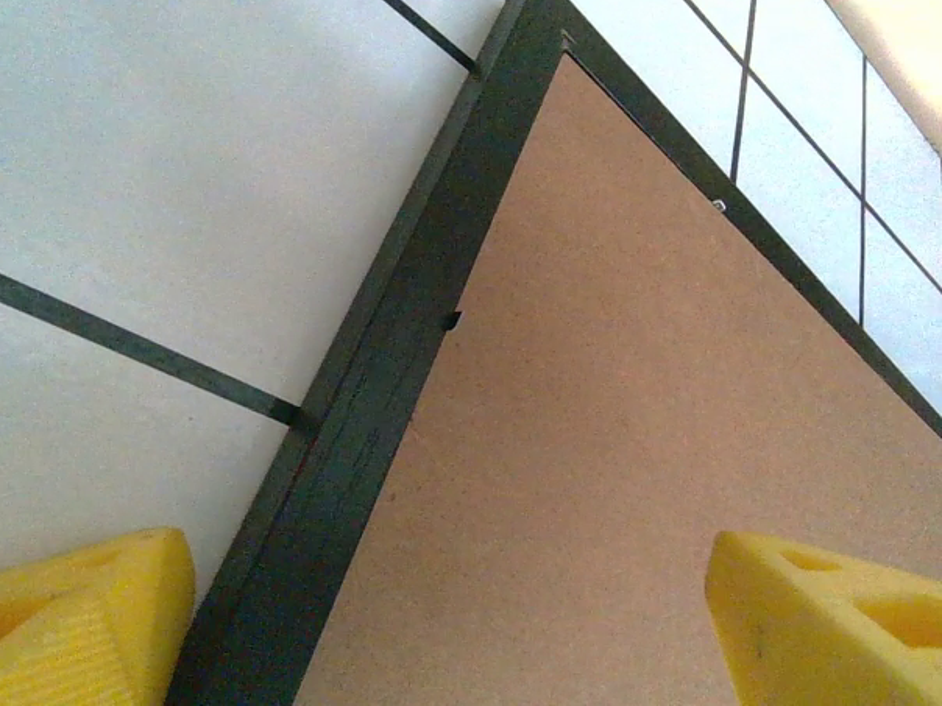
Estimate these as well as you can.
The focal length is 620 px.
measured fingertip distance to the plain brown fibreboard backing board at x=638, y=395	92 mm
